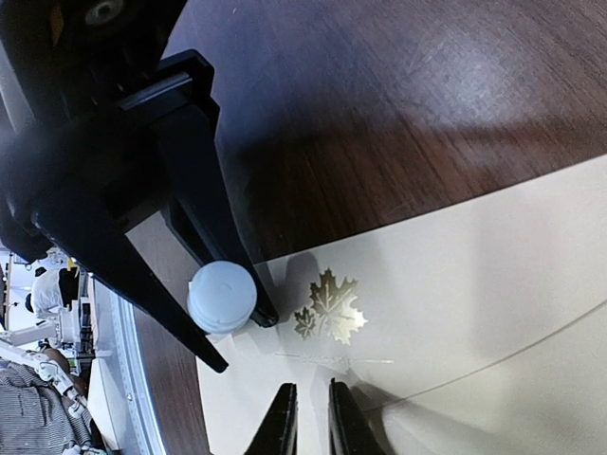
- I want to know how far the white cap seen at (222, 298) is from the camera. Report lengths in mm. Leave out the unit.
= 77
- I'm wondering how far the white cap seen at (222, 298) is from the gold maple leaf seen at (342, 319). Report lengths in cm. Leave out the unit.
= 3.9
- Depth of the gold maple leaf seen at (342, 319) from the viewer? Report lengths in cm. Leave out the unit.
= 9.6
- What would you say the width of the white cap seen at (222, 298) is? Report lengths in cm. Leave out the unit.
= 1.7
